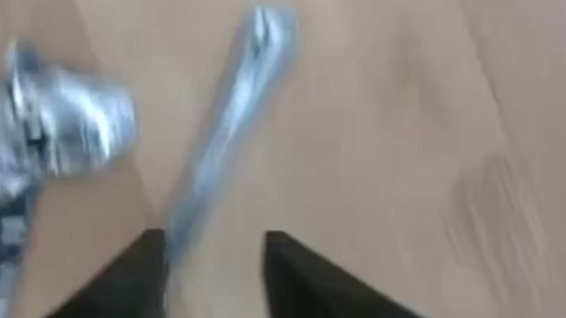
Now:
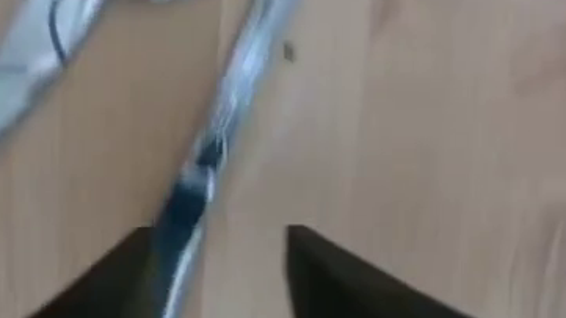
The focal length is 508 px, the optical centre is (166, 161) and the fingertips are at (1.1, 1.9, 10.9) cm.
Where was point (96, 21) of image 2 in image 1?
[40, 199]
